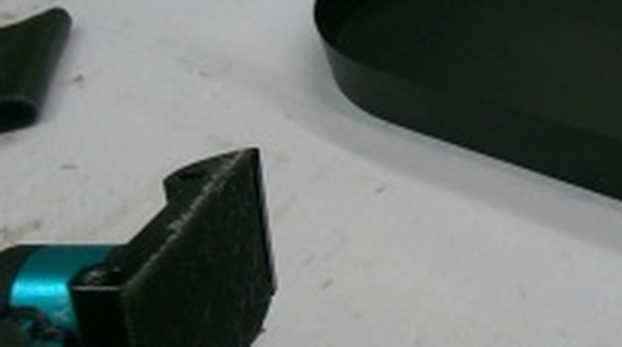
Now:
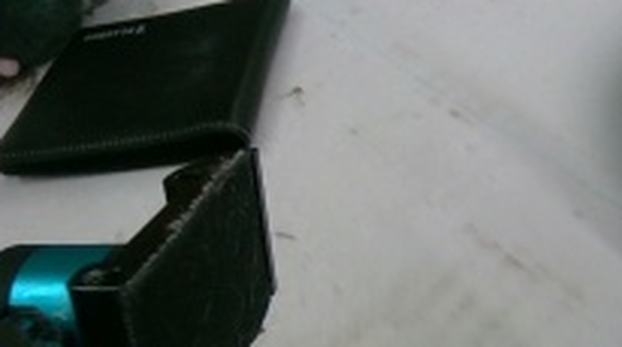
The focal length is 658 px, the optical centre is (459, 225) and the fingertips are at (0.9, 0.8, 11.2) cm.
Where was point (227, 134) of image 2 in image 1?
[15, 103]
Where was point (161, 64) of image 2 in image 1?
out of view
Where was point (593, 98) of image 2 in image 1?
[302, 50]
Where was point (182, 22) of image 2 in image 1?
out of view
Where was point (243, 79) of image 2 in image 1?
[29, 69]
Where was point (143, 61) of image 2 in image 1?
out of view
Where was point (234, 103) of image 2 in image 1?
[21, 83]
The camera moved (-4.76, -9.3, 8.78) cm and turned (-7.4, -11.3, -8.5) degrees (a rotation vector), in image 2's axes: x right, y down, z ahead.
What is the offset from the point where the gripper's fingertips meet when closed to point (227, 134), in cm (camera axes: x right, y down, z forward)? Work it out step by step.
Match in image 1: (15, 103)
Lens distortion: small
Corrected for the turn = (15, 103) rotated by (7.4, 11.3, 8.5) degrees = (198, -22)
Shift in y = -22 - 134 = -156 px
Pixels from centre = -22 - 225 = -247 px
Depth = (focal length × move down - pixels from centre × move ahead) / shift = (658 × (-9.3) - (-247) × 8.78) / (-156) = (-6119.4 - (-2168.66)) / (-156) = -3950.74 / (-156) = 25.3 cm
Right of the camera = (x - centre x) × depth / focal length = (227 - 459) × 25.3 / 658 = -8.9 cm
Down from the camera = (y - centre y) × depth / focal length = (134 - 225) × 25.3 / 658 = -3.5 cm
Offset = (right, down, depth) - fingertips = (-8.9, -3.5, 25.3) - (0.9, 0.8, 11.2) = (-9.8, -4.3, 14.1) cm
Between the fingers? no
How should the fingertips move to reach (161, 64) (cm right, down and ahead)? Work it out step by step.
Match in image 1: out of view, so can't triangulate
Estimated depth ≈ 28.9 cm
Right of the camera = (x - centre x) × depth / focal length = (161 - 459) × 28.9 / 658 = -13.1 cm
Down from the camera = (y - centre y) × depth / focal length = (64 - 225) × 28.9 / 658 = -7.1 cm
Offset = (right, down, depth) - fingertips = (-13.1, -7.1, 28.9) - (0.9, 0.8, 11.2) = (-14.0, -7.9, 17.7) cm
Between the fingers? no
